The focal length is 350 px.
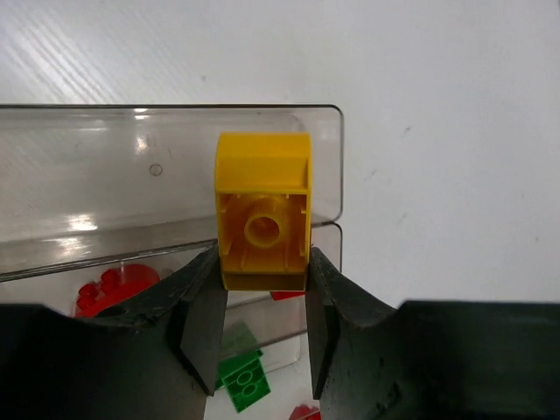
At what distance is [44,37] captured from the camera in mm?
196

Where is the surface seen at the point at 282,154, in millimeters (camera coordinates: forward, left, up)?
(117, -1, 20)

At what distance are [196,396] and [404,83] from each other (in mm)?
317

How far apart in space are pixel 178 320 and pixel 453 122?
0.369 meters

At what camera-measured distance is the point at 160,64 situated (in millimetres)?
225

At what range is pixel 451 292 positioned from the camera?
41.4cm

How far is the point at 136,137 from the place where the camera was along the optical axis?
0.746ft

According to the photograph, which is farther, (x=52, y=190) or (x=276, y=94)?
(x=276, y=94)

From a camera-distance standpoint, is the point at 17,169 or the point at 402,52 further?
the point at 402,52

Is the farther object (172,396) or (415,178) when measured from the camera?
(415,178)

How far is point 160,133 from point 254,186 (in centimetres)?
14.6

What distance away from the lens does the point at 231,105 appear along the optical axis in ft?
0.824

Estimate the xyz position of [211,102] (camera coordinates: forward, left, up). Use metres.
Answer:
(0.244, 0.049, 0.079)

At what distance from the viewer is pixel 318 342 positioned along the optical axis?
0.091 m

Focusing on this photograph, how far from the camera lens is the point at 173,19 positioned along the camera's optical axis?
0.734 feet

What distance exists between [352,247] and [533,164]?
0.972 feet

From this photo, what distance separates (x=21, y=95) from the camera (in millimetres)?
196

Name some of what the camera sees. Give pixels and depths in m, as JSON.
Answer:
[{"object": "small yellow plastic brick", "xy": [262, 214], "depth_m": 0.118}]
